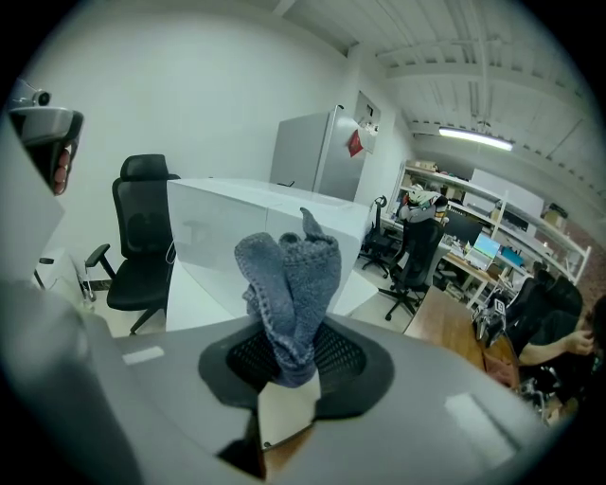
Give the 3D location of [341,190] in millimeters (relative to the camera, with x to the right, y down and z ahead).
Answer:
(281, -359, 971)

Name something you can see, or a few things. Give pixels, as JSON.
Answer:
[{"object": "cloth", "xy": [289, 284]}]

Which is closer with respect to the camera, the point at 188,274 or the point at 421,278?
the point at 188,274

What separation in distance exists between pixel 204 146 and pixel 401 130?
3.223m

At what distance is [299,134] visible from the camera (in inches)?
33.04

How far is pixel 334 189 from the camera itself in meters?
0.913

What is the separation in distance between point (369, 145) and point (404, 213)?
0.949 m

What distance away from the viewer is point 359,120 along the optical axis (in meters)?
1.182

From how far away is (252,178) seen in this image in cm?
114.7

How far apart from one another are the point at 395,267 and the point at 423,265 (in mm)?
304

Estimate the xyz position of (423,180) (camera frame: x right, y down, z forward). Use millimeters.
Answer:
(2696, -1346, 2464)

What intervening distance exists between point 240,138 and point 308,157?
61.6 cm

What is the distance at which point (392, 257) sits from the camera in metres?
2.098

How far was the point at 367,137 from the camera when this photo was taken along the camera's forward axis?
3.111ft

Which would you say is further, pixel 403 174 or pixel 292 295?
pixel 403 174

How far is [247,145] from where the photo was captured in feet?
3.274

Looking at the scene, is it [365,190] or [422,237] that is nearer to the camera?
[422,237]

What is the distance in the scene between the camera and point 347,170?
91.8 centimetres
